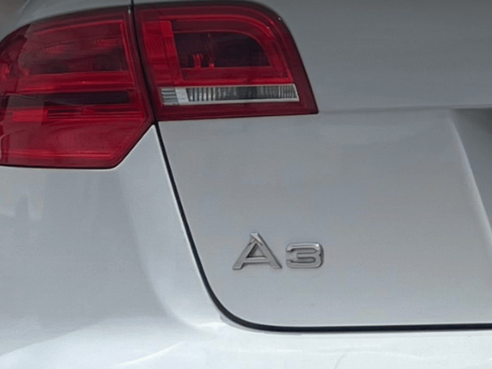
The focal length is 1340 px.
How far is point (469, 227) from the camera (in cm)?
137.2
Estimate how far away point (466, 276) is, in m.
1.374
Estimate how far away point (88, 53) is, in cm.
137.5
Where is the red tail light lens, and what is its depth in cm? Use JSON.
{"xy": [108, 92], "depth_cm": 137.1}
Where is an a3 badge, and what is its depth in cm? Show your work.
Location: (269, 257)
Edges: (239, 254), (322, 256)
Span in the image = √((322 − 239)² + (256 − 254)²) = 83 px
True span ≈ 8.4 cm
Distance = focal length × true span / span in the image = 1340 × 8.4 / 83 = 135.6 cm
